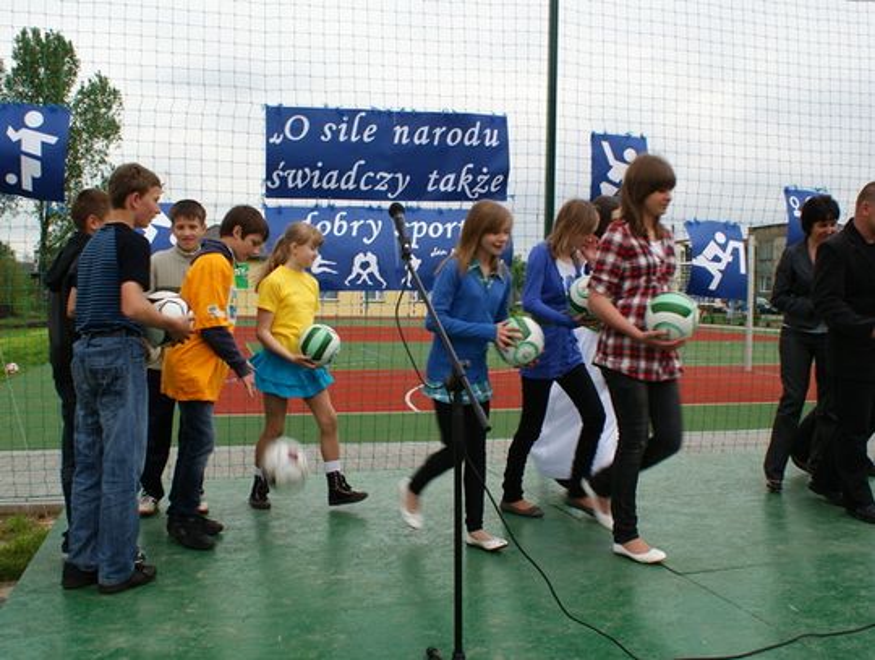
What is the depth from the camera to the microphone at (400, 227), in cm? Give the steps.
Edge pixels: (393, 202), (408, 258)
Actual size parallel to the image plane ≈ 23.9 cm
Size in the image = √((408 − 393)² + (258 − 202)²) = 58 px
Focal length ≈ 800 px
Depth = focal length × actual size / size in the image = 800 × 23.9 / 58 = 329.7 cm
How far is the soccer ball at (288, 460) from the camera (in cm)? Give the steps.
Edge pixels: (285, 436), (285, 491)
Actual size parallel to the image plane ≈ 31.2 cm
Size in the image = 491 − 436 = 55 px
Depth = focal length × actual size / size in the image = 800 × 31.2 / 55 = 453.8 cm
